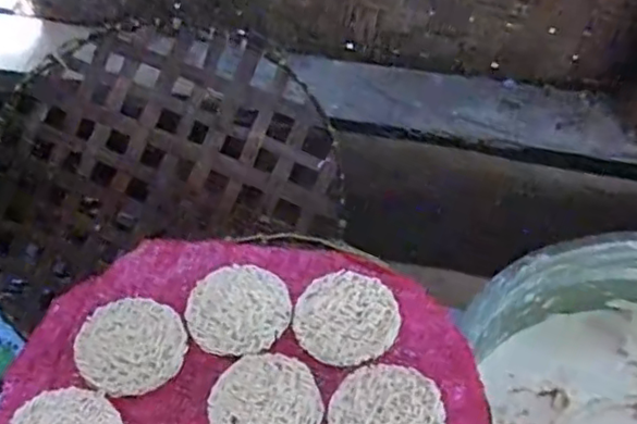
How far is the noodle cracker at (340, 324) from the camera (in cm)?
50.6
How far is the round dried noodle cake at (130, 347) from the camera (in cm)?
49.4
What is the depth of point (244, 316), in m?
0.507
